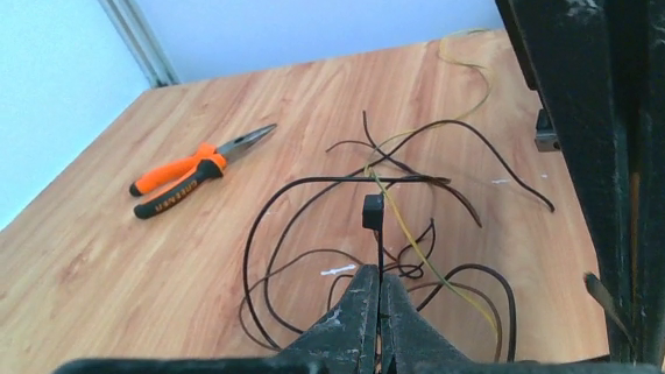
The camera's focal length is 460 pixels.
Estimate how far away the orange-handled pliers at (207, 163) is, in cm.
47.0
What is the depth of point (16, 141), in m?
0.526
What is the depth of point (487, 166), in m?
0.372
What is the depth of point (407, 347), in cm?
8.5
